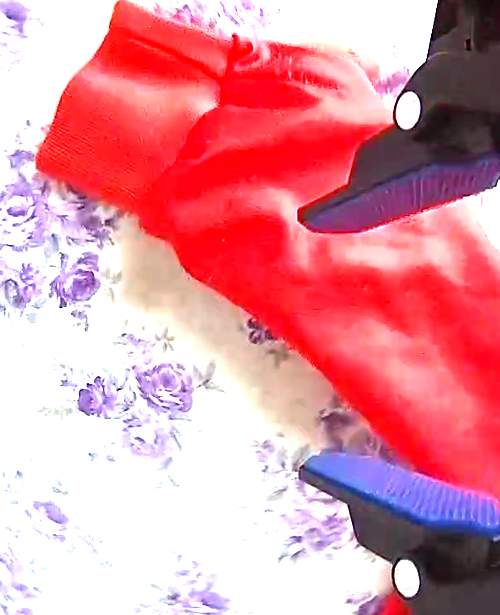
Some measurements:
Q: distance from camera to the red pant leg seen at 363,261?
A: 17.6 centimetres
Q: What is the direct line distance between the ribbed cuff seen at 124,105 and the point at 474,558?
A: 17.2 centimetres
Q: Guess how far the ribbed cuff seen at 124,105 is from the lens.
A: 17.1 centimetres
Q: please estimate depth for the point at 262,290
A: 17.3 centimetres
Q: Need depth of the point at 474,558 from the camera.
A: 6.5 centimetres
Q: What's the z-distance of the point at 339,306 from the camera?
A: 17.4 centimetres
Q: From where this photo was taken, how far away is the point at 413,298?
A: 17.8 centimetres
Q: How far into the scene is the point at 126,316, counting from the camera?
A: 18.4 centimetres
